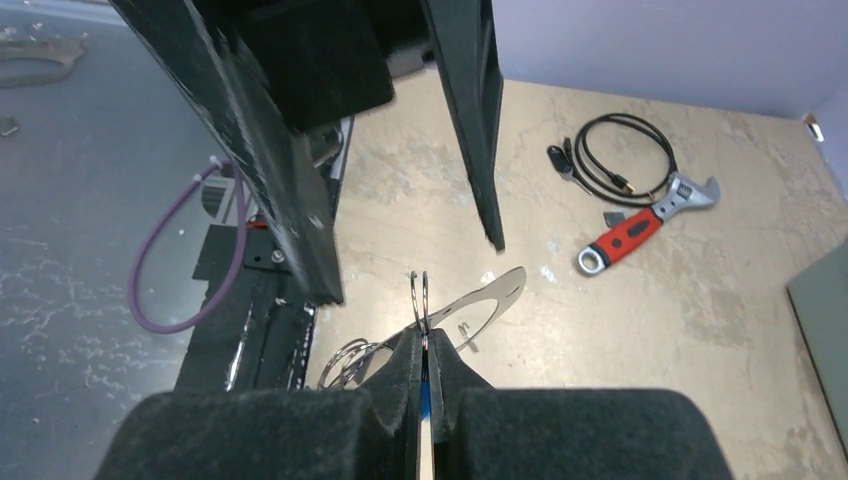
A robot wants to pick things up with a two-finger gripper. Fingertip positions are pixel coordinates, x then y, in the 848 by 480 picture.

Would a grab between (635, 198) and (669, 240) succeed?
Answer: Yes

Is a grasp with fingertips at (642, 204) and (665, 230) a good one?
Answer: Yes

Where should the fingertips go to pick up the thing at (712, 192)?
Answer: [[636, 204], [665, 235]]

